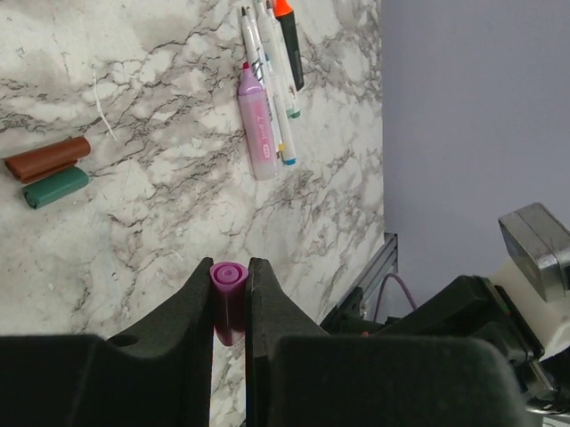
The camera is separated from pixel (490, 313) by 24.6 cm.
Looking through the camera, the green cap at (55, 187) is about 18.5 cm away.
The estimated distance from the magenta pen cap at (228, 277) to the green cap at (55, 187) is 12.3 cm.
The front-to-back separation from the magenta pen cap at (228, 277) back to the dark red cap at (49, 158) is 6.3 cm.
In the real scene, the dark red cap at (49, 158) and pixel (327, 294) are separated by 42.5 cm, point to point.
